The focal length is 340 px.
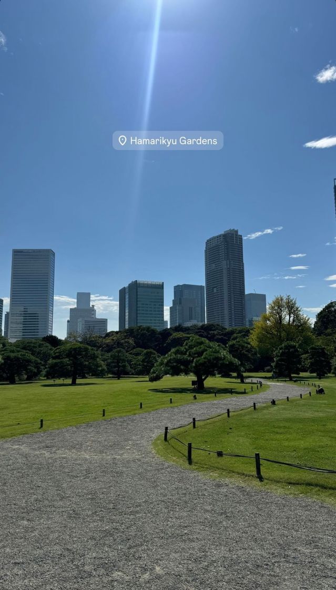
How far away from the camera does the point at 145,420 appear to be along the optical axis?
24.8 metres

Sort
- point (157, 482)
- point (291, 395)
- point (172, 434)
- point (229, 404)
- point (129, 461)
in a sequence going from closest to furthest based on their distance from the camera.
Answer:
point (157, 482) → point (129, 461) → point (172, 434) → point (229, 404) → point (291, 395)

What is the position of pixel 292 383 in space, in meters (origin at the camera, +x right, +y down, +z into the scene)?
(19.83, 14.08, 54.50)

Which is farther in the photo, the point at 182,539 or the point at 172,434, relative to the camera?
the point at 172,434

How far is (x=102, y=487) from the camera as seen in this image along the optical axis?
40.0 feet

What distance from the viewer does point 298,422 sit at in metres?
22.6

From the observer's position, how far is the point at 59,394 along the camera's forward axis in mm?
40844

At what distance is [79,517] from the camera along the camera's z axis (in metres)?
9.87

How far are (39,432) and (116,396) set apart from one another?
54.0 ft

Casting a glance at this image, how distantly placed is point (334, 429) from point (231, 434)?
618cm

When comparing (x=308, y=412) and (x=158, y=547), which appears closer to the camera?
(x=158, y=547)

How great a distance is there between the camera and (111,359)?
71625 mm

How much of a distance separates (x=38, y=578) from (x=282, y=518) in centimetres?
647

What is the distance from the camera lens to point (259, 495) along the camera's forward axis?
1123 cm

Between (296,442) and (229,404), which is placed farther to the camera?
(229,404)

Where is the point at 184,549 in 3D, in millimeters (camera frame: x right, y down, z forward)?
(398, 6017, 8070)

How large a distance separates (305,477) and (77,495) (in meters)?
8.22

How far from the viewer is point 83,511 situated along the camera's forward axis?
1023cm

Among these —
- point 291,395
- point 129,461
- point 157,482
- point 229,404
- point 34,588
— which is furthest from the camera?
point 291,395

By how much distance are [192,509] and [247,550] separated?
2.57 m

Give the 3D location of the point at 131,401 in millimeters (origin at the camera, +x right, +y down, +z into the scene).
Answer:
(-3634, 10613, 34156)

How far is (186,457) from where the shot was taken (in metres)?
15.6

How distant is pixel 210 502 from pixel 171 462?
4.48m
